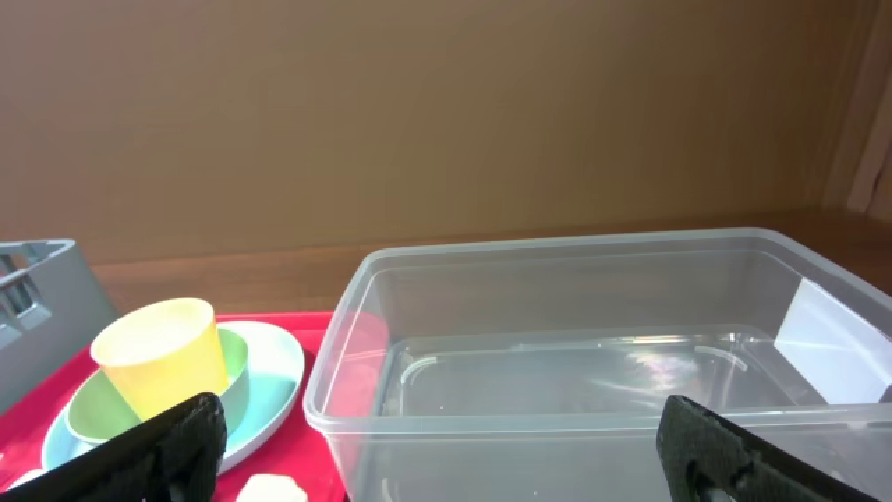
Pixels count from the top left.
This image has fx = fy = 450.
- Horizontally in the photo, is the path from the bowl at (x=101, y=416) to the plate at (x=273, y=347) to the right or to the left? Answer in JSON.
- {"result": "right"}
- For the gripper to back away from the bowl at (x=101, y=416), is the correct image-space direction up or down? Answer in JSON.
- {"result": "up"}
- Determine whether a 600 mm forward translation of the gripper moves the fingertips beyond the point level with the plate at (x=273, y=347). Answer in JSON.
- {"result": true}
